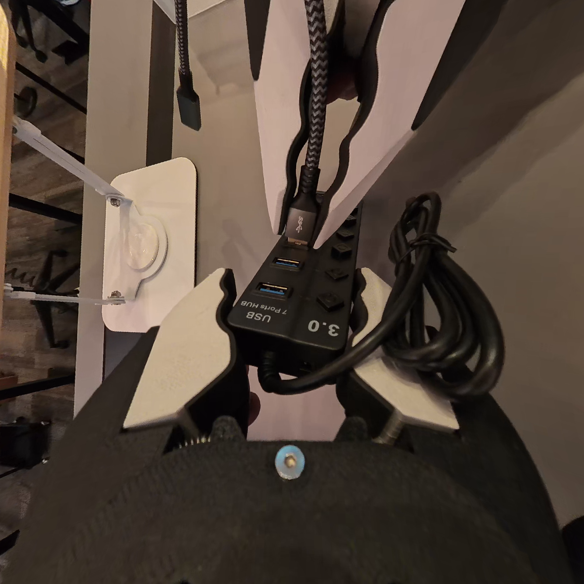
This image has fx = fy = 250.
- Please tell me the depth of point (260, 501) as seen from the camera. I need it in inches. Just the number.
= 1.7
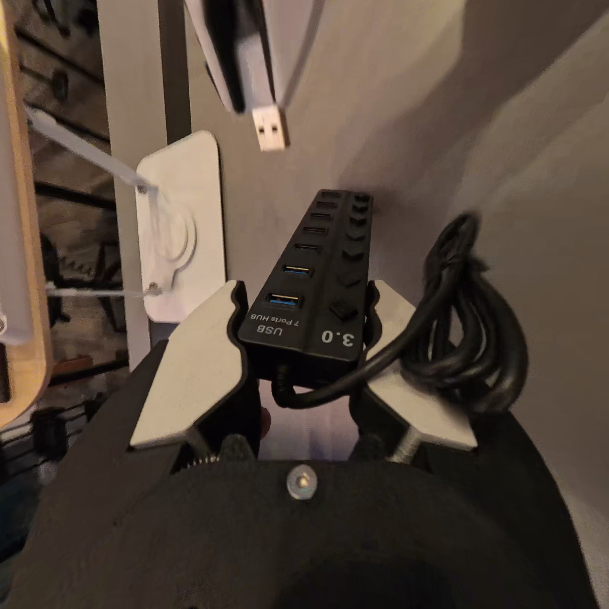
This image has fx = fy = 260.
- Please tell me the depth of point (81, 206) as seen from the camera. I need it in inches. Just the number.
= 81.5
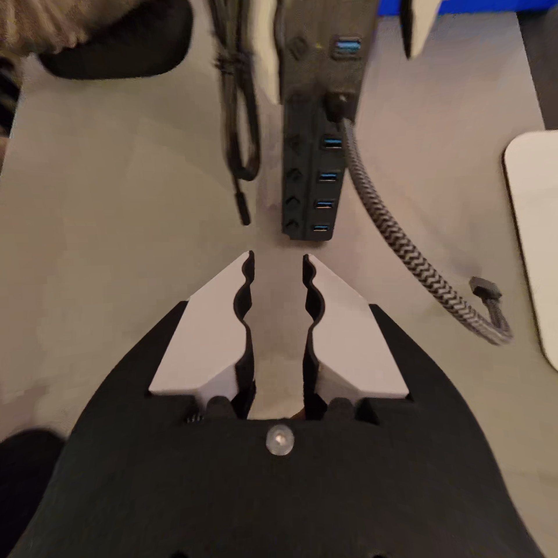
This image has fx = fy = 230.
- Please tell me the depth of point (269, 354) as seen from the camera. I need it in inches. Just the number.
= 8.1
